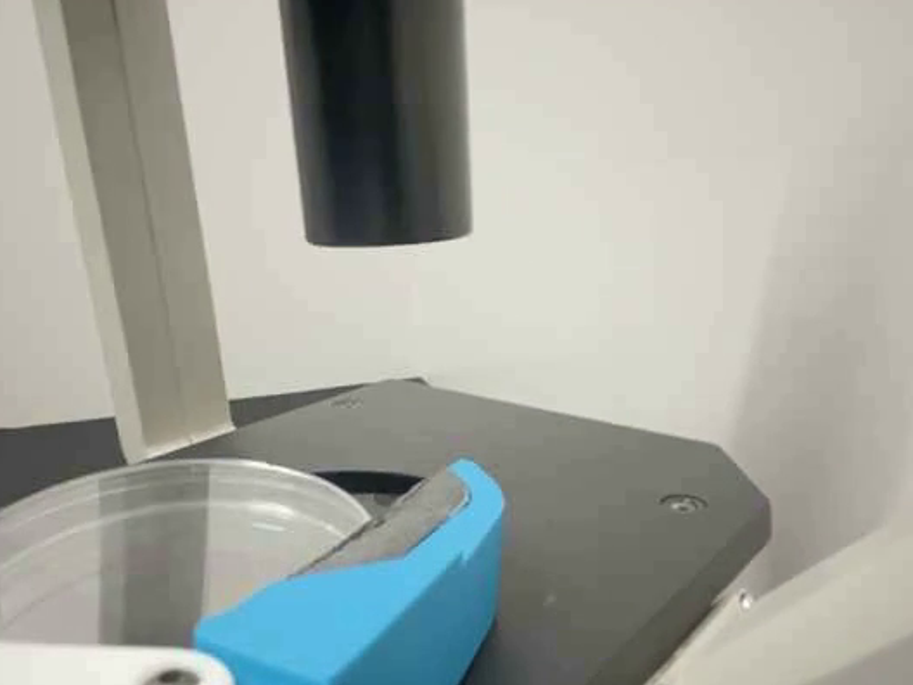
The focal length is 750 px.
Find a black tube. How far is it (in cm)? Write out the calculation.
Location: (374, 61)
Opposite edges: (295, 120), (466, 114)
Span in the image = sqrt((466 - 295)**2 + (120 - 114)**2) = 171 px
Physical span ~ 4.6 cm
Depth = focal length * physical span / span in the image = 750 * 4.6 / 171 = 20.2 cm
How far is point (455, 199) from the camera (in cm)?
20.8
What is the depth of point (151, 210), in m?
0.312
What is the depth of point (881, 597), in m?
0.136
